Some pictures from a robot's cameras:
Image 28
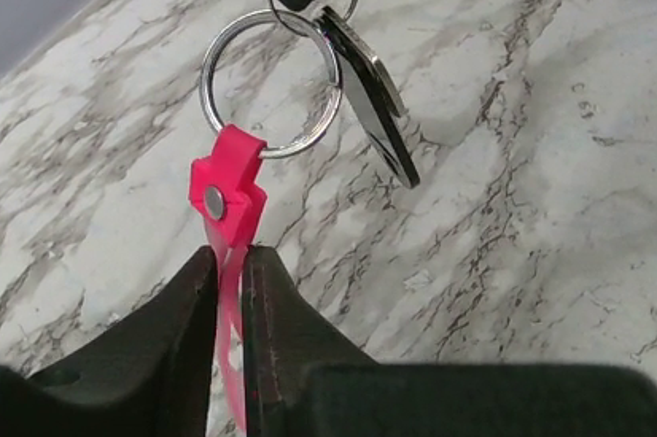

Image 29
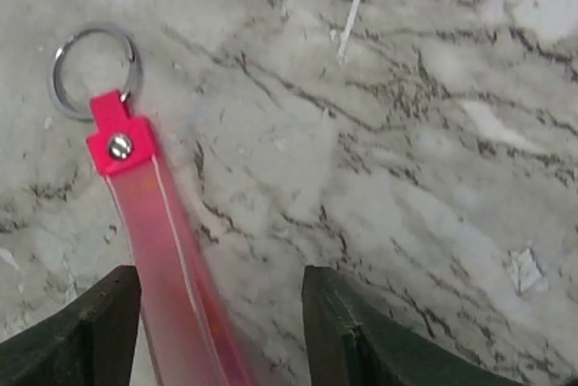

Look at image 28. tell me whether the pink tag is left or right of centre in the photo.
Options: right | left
left
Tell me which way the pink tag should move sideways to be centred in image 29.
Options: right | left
right
